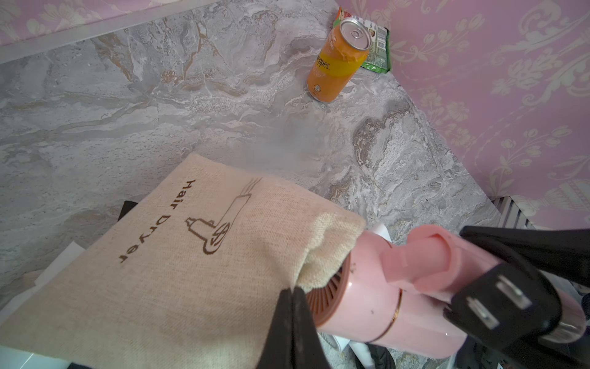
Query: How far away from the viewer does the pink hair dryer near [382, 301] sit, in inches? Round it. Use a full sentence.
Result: The distance between the lens and the pink hair dryer near [382, 301] is 4 inches.
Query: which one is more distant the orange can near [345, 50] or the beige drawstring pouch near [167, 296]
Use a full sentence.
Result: Given the orange can near [345, 50] and the beige drawstring pouch near [167, 296], the farther one from the lens is the orange can.
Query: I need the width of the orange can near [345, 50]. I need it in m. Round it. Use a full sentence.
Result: The estimated width of the orange can near [345, 50] is 0.06 metres.
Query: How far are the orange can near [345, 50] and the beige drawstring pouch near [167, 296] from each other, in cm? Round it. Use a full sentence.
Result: The distance of the orange can near [345, 50] from the beige drawstring pouch near [167, 296] is about 33 centimetres.
